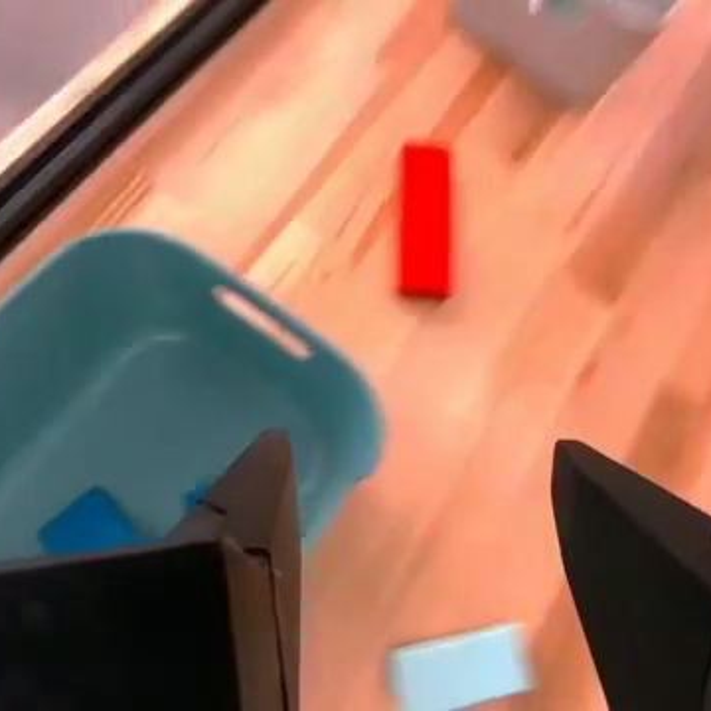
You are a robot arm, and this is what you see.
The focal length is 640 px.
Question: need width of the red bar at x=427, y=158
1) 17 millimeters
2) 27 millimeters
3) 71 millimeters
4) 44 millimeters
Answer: 2)

